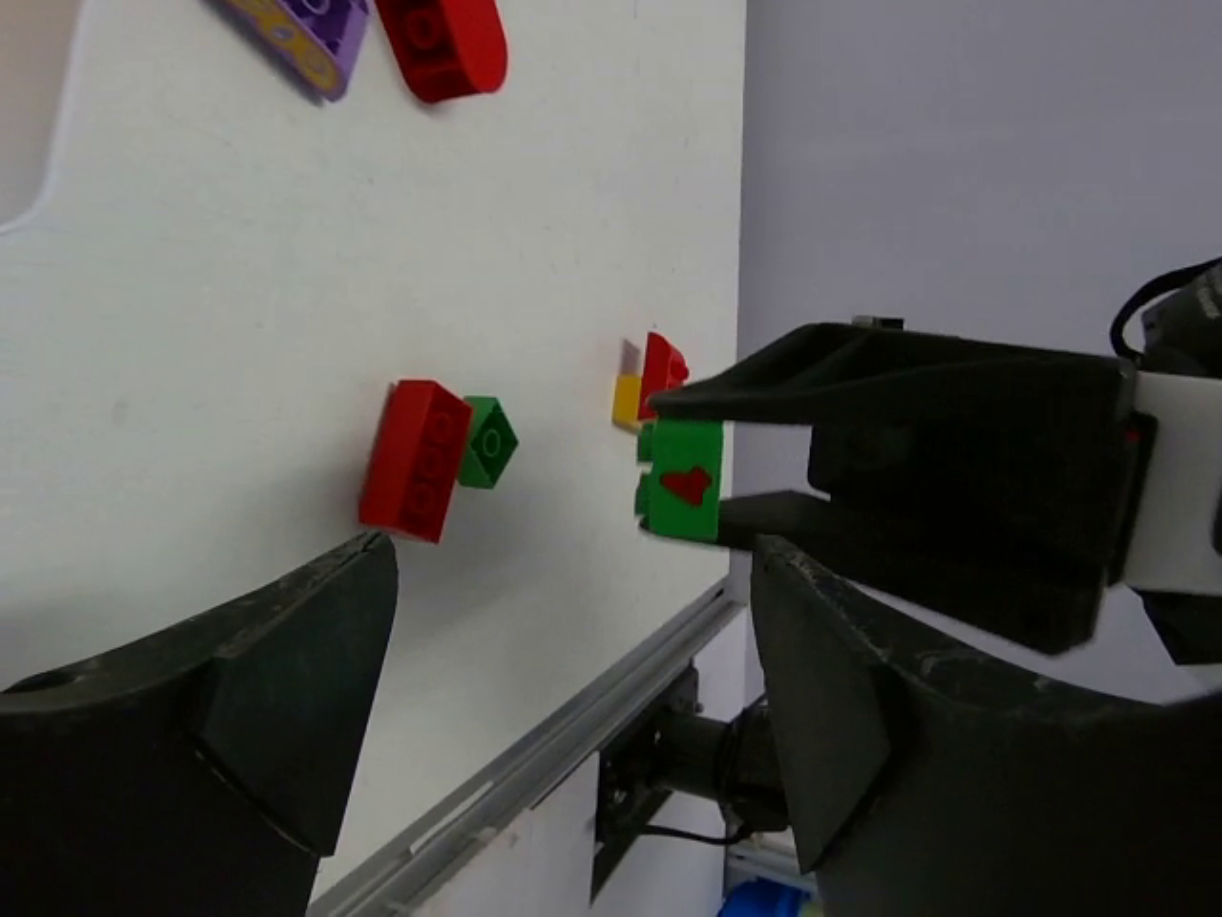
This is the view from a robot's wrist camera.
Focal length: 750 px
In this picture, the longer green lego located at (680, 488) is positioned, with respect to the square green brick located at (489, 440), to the right.
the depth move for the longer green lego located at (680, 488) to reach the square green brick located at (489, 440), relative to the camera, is farther
